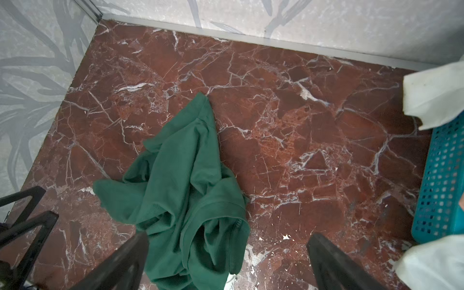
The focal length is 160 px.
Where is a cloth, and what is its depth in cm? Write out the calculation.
Location: (177, 195)
Endpoints: (146, 140), (234, 273)
Apparent span = sqrt((234 - 146)^2 + (273 - 140)^2) = 159 px
Real span: about 32.6 cm
Depth = focal length * real span / apparent span = 160 * 32.6 / 159 = 32.8 cm
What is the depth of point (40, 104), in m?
0.510
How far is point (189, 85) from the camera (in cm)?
43.3
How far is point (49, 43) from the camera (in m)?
0.493
